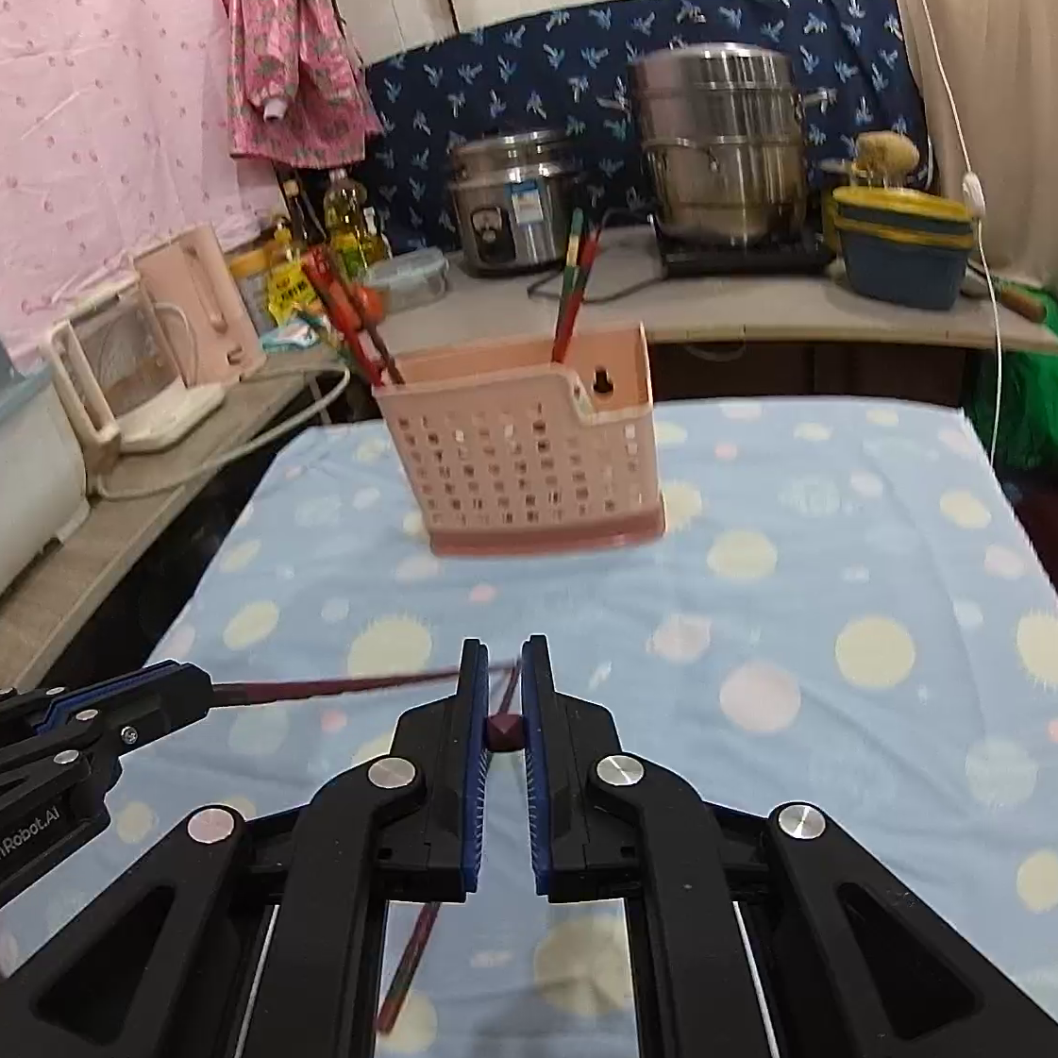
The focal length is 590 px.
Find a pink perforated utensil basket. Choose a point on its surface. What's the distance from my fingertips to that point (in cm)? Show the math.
Where the fingertips would meet: at (512, 676), depth ≈ 12.9 cm
Pink perforated utensil basket: at (521, 453), depth ≈ 39.7 cm
Ahead = object depth − fingertip depth = 39.7 − 12.9 = 26.8 cm
Right of the fingertips ≈ 0.8 cm
Down from the fingertips ≈ -7.8 cm
Straight-line distance = √(ahead² + right² + down²) = √(26.8² + 0.8² + (-7.8)²) = 27.9 cm
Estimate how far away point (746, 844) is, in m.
0.067
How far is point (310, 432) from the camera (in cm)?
70.4
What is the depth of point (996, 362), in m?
0.640
